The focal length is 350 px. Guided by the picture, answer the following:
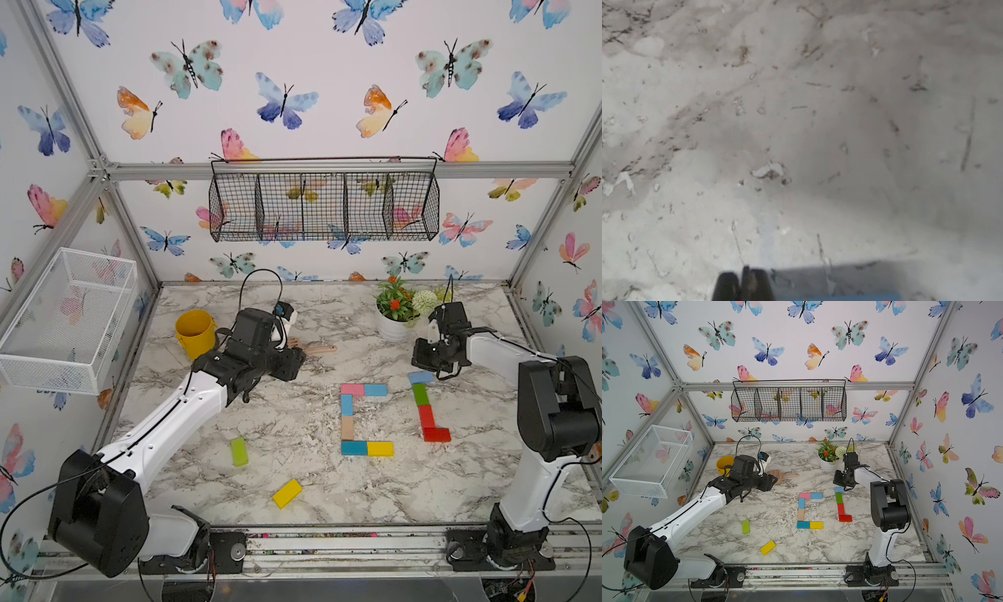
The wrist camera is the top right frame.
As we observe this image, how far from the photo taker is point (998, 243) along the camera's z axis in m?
0.120

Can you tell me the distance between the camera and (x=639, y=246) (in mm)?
141

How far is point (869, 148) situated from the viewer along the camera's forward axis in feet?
0.391

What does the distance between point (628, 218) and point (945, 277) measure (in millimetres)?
115

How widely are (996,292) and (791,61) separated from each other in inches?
3.48

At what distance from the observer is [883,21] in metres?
0.110

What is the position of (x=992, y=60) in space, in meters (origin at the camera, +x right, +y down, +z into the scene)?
(0.052, -0.025, 0.109)

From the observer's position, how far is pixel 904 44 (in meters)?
0.111

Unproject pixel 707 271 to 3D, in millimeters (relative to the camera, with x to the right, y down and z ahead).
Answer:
(-37, 43, 138)

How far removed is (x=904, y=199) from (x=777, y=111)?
0.156 feet

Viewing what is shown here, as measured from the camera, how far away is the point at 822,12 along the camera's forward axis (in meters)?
0.112

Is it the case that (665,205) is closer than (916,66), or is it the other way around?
(916,66)

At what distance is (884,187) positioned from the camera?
0.398ft

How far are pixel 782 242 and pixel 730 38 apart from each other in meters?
0.070

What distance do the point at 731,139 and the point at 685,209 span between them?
0.033m

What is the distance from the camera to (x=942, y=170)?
11.8 centimetres

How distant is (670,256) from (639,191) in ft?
0.089

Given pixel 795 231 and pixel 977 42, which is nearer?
pixel 977 42

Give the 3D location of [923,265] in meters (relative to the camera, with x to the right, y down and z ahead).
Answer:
(0.036, 0.032, 0.125)

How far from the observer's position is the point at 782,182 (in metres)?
0.126
